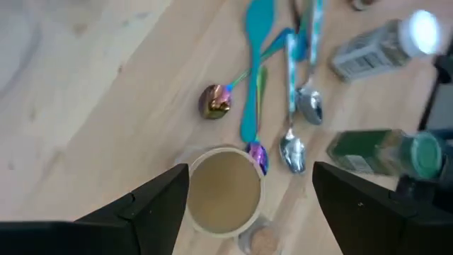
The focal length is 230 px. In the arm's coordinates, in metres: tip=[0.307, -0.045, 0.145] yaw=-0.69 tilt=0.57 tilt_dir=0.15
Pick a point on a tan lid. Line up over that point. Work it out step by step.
Tan lid: pixel (225, 190)
Where the gripper would land: (223, 164)
Gap right in the picture: about 0.001 m
Gap up in the picture: about -0.016 m
Picture right, in the arm's axes = (cos(yaw), sin(yaw)) = (cos(-0.69), sin(-0.69)) = (0.771, -0.637)
Picture up, in the arm's axes = (-sin(yaw), cos(yaw)) = (0.637, 0.771)
Move = gap right * picture right + gap up * picture up = 0.001 * (0.771, -0.637) + (-0.016) * (0.637, 0.771) = (-0.009, -0.013) m
New position = tip + move = (0.307, -0.045) + (-0.009, -0.013) = (0.298, -0.058) m
Length of the move = sqrt((-0.009)^2 + (-0.013)^2) = 0.016 m
Lined up to begin with (within 0.02 m)? 0.016 < 0.02, so yes
